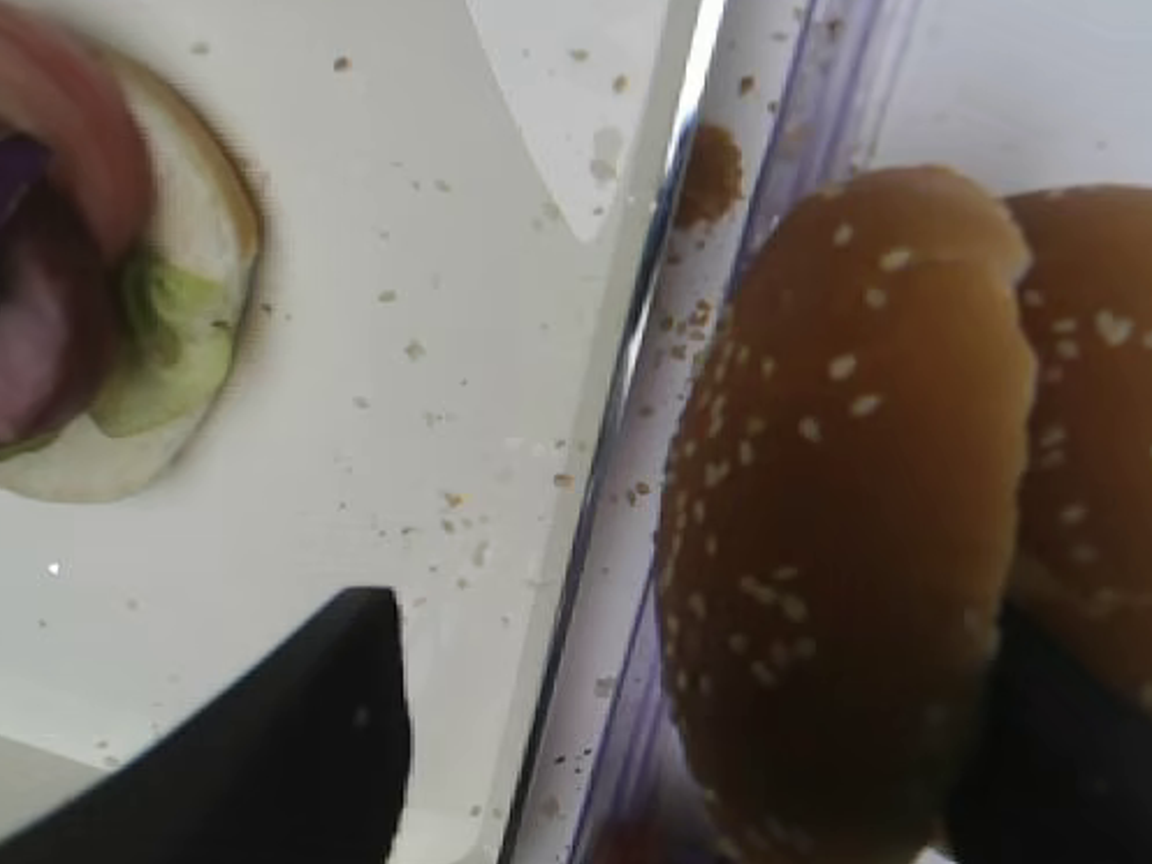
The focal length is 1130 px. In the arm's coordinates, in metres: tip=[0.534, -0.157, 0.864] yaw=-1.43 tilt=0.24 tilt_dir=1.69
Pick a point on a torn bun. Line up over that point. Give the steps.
Torn bun: pixel (840, 499)
Spot straight below the gripper: (671, 678)
Offset right in the image: about 0.016 m
Offset up in the image: about 0.023 m
Image right, in the arm's axes = (cos(yaw), sin(yaw)) = (cos(-1.43), sin(-1.43)) = (0.140, -0.990)
Image up, in the arm's axes = (-sin(yaw), cos(yaw)) = (0.990, 0.140)
Move = offset right * image right + offset up * image up = 0.016 * (0.140, -0.990) + 0.023 * (0.990, 0.140) = (0.025, -0.013) m
New position = tip + move = (0.534, -0.157) + (0.025, -0.013) = (0.559, -0.170) m
Length of the move = sqrt(0.025^2 + (-0.013)^2) = 0.028 m
Already lined up (within 0.02 m)? 0.028 >= 0.02, so no
